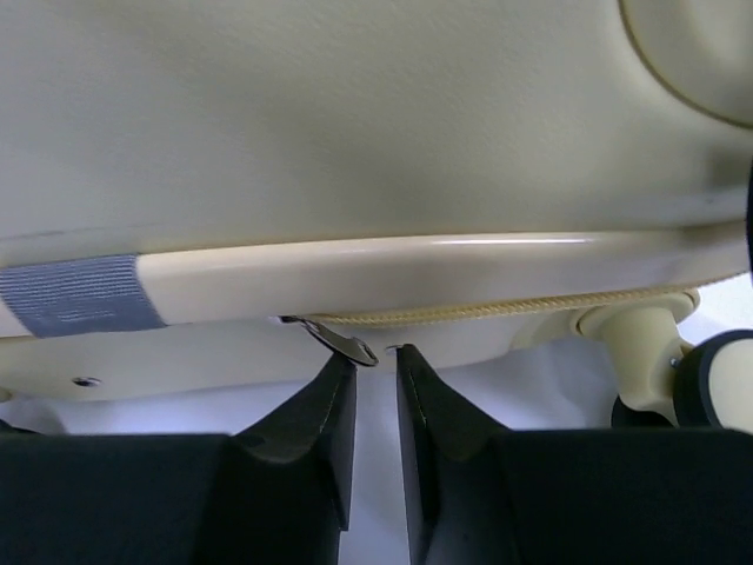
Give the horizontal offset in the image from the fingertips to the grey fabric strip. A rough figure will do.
left by 2 in

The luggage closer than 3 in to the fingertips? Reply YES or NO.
NO

